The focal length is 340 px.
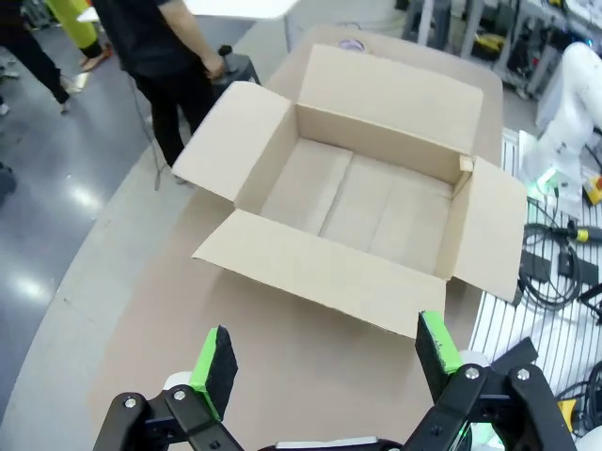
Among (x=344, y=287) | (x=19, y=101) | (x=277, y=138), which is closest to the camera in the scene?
(x=344, y=287)

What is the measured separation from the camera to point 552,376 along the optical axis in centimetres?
58.3

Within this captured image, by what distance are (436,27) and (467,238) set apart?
2.303 m

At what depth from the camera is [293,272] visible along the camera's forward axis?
0.439 m

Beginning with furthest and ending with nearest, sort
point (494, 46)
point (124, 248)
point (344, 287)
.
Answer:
1. point (494, 46)
2. point (124, 248)
3. point (344, 287)

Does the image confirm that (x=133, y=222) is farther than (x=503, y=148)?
Yes

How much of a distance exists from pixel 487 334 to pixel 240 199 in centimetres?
60.0

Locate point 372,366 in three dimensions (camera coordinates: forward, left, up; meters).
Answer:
(0.511, -0.120, -0.224)

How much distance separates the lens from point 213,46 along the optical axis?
2.346 m

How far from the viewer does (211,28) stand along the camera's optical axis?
2.481 m

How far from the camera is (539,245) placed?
72.1 cm

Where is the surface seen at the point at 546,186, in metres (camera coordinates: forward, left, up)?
(0.762, -0.687, 0.117)

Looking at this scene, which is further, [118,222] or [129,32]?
[118,222]

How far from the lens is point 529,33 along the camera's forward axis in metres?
1.886

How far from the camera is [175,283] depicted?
1.950 feet

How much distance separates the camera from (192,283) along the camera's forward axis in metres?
0.593

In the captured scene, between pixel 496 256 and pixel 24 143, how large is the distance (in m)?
3.188

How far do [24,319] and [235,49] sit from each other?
2.372m

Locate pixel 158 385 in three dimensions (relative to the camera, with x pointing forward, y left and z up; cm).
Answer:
(51.2, 24.2, -27.2)

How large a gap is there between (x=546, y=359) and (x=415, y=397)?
411 millimetres

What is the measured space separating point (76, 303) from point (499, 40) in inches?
128.83

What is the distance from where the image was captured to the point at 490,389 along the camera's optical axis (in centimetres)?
8.9

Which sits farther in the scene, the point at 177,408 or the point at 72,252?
the point at 72,252
